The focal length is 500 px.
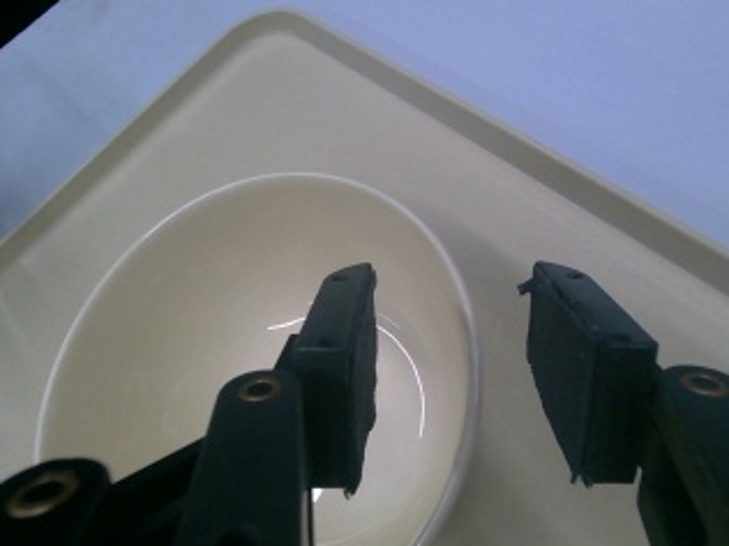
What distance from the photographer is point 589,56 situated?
20.5 cm

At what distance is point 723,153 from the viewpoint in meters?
0.17

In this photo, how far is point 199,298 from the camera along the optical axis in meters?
0.17

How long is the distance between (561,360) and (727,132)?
0.15m

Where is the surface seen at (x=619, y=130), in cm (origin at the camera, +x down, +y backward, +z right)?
(-5.6, -18.7, 10.0)

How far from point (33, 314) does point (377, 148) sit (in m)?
0.19

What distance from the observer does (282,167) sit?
0.782 feet

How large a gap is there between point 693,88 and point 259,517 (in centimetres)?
21.5

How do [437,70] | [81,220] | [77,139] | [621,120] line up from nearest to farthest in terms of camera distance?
[621,120] < [437,70] < [81,220] < [77,139]

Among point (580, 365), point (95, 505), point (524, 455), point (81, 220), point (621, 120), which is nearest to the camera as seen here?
point (95, 505)

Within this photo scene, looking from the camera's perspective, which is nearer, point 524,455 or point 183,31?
point 524,455

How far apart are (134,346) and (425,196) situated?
0.389 ft

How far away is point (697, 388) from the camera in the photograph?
6.5 cm

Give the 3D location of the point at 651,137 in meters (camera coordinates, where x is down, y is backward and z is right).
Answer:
(-0.052, -0.182, 0.110)

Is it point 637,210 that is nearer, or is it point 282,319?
point 637,210

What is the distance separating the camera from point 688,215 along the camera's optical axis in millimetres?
166

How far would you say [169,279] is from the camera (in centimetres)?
16.5

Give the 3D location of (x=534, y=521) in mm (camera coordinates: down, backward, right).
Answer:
(75, -147, 51)

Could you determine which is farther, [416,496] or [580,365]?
[416,496]

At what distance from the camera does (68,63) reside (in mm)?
342

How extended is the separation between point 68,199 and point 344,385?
25.5cm

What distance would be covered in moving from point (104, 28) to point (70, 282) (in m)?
0.19

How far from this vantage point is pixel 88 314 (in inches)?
6.05
